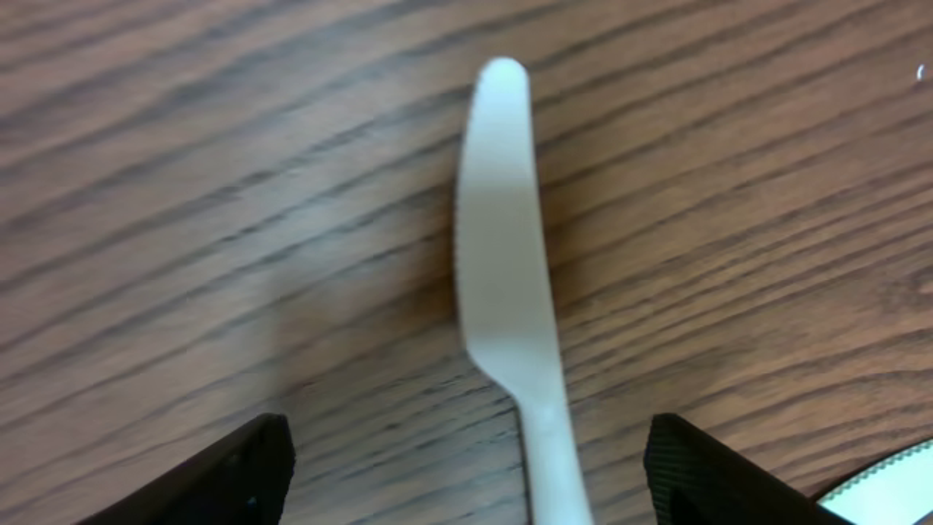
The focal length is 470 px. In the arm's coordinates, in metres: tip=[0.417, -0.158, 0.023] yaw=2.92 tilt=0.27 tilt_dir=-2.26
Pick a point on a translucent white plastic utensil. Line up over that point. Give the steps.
Translucent white plastic utensil: at (503, 285)
Going straight down, the gripper lands at: (448, 375)
Offset right in the picture ≈ 0.013 m
Offset up in the picture ≈ 0.024 m
Picture right, in the arm's axes = (cos(yaw), sin(yaw)) = (cos(2.92), sin(2.92)) = (-0.976, 0.220)
Picture up, in the arm's axes = (-sin(yaw), cos(yaw)) = (-0.220, -0.976)
Move = offset right × picture right + offset up × picture up = 0.013 × (-0.976, 0.220) + 0.024 × (-0.220, -0.976) = (-0.018, -0.021) m
New position = tip + move = (0.417, -0.158) + (-0.018, -0.021) = (0.399, -0.179) m
Distance to move = √((-0.018)² + (-0.021)²) = 0.028 m
Lined up before moving (within 0.02 m)? 0.028 ≥ 0.02, so no
